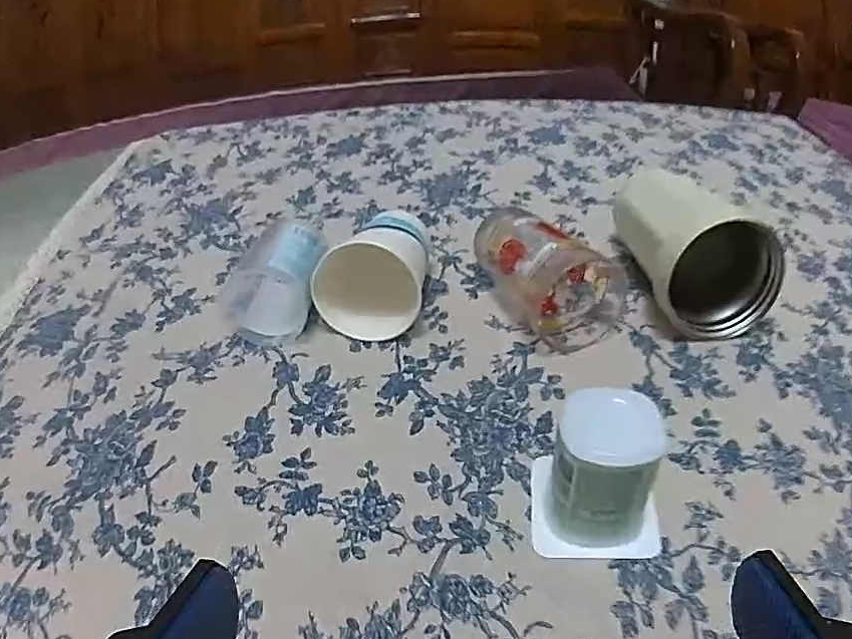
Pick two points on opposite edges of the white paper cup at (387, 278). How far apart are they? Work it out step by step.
True size ≈ 6.8 cm
Edges: (322, 257), (424, 291)
Size in pixels = √((424 − 322)² + (291 − 257)²) = 108 px
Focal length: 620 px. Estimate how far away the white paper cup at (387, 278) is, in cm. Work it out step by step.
Depth = focal length × true size ÷ size in pixels = 620 × 6.8 ÷ 108 = 39.0 cm
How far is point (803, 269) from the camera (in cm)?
48.1
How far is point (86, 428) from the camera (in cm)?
33.1
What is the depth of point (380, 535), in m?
0.289
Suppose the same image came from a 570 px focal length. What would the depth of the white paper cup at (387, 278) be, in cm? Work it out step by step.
Depth = focal length × true size ÷ size in pixels = 570 × 6.8 ÷ 108 = 35.9 cm
